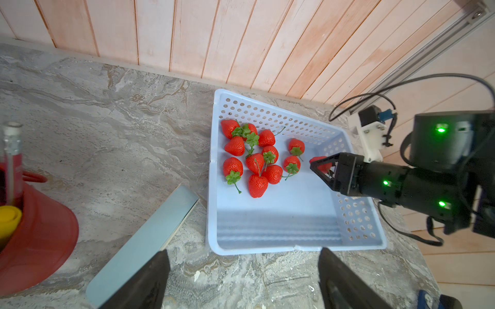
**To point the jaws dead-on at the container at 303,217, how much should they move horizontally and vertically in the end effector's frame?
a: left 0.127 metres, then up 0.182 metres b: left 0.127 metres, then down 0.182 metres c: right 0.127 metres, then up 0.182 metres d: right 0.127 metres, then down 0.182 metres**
d

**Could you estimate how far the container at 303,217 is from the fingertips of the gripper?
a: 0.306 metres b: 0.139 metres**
a

